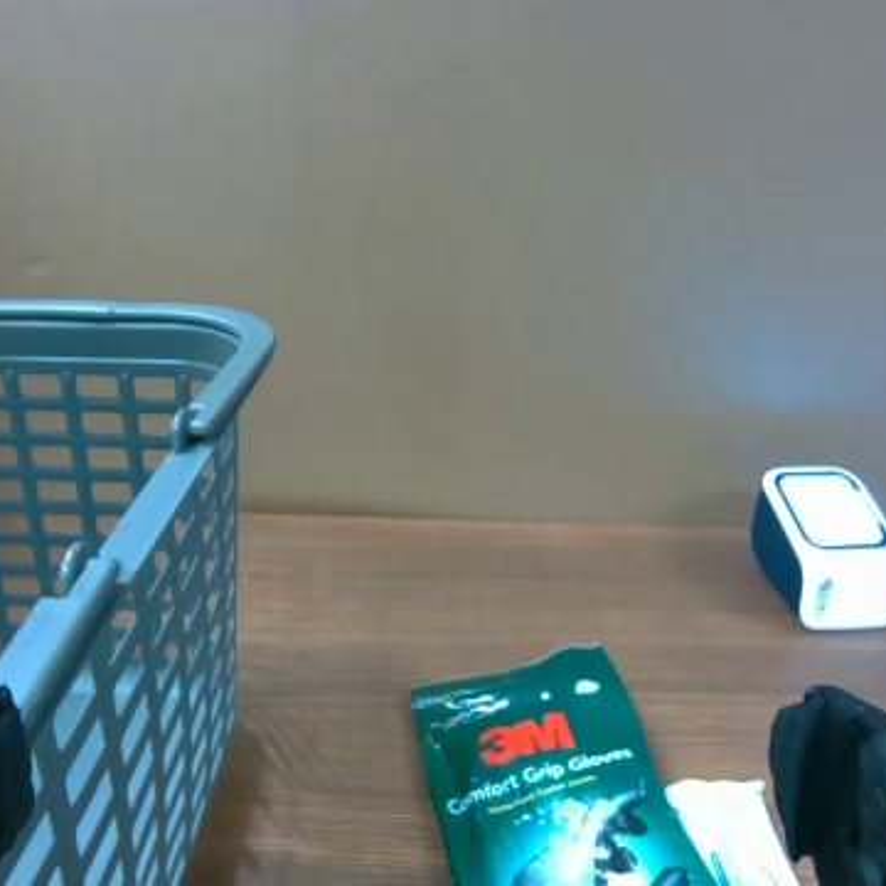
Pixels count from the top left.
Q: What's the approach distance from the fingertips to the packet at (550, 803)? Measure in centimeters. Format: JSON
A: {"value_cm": 23.9}
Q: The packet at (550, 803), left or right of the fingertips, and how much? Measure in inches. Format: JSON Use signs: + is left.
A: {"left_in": -3.0}
